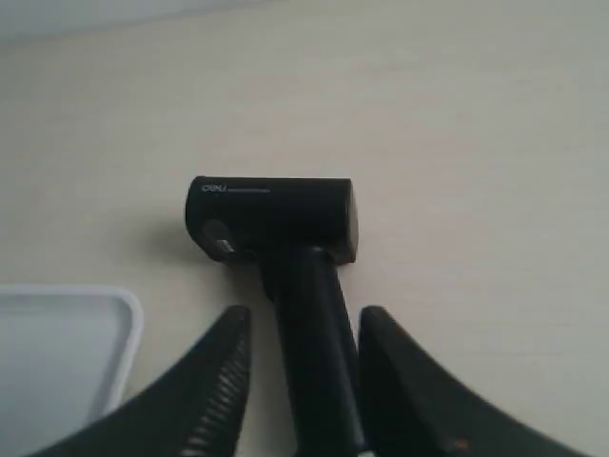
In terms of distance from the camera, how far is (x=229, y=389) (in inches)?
3.10

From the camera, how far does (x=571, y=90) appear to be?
1.120 feet

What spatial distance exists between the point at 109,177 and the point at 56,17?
270mm

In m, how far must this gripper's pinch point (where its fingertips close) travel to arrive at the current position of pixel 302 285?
0.13

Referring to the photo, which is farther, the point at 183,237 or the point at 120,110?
the point at 120,110

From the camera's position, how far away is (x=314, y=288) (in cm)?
24.4

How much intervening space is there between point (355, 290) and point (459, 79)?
0.647ft

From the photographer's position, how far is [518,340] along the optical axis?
0.821ft

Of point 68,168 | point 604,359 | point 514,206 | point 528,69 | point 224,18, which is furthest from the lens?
point 224,18

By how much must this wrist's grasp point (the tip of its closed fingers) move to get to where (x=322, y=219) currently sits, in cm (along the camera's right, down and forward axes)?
(0.8, -2.9, 12.4)

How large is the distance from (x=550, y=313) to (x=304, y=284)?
134mm

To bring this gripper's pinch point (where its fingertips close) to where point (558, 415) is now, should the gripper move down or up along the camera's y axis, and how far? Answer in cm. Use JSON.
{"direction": "down", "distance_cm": 6.5}

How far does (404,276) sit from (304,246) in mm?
70

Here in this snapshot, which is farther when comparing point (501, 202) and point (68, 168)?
point (68, 168)

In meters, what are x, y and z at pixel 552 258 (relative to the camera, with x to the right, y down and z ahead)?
(0.143, 0.028, 0.272)

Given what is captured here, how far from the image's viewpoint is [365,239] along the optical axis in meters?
0.30

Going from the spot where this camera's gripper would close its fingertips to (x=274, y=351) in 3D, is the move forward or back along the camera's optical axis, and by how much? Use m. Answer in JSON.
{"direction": "back", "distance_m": 0.029}

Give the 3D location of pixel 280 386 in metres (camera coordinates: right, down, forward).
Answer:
(-0.004, 0.030, 0.080)

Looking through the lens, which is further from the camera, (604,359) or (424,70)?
(424,70)

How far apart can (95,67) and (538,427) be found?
49.3 centimetres

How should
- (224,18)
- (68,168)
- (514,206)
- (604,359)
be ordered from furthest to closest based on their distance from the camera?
(224,18) → (68,168) → (514,206) → (604,359)

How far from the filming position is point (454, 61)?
1.264 ft

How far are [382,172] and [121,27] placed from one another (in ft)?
1.22

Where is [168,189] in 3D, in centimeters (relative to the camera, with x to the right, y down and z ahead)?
(-10.5, -1.5, 36.7)

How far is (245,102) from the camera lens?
410 mm

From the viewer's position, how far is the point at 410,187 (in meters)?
0.32

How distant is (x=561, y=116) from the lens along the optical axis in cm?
33.0
